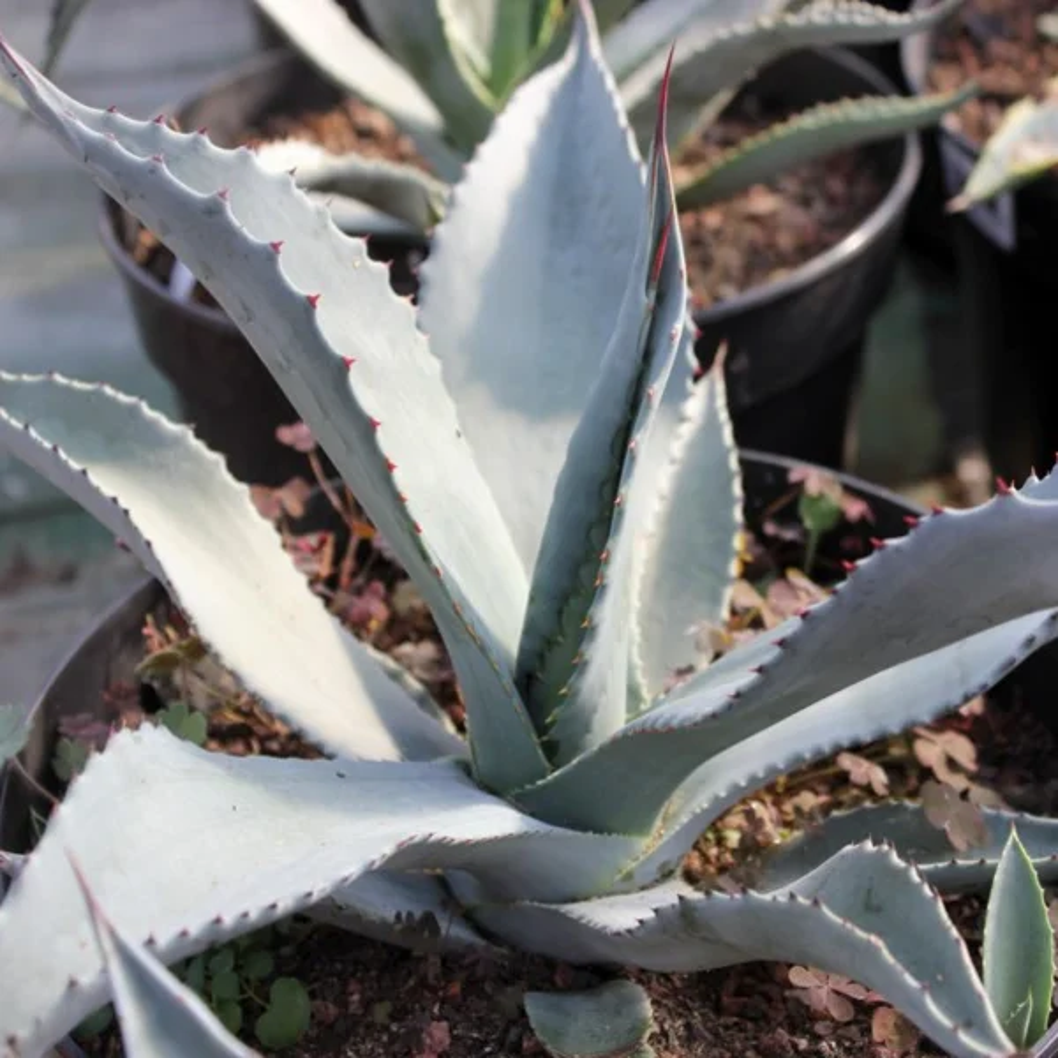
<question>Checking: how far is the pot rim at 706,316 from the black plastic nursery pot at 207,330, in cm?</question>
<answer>16.2 centimeters</answer>
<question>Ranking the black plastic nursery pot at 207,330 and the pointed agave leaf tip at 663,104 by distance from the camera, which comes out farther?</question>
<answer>The black plastic nursery pot</answer>
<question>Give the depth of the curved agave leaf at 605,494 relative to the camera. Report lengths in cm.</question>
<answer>52.3 centimeters</answer>
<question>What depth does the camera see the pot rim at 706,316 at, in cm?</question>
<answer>71.8 centimeters</answer>
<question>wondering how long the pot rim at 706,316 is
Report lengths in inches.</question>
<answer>10.6 inches</answer>
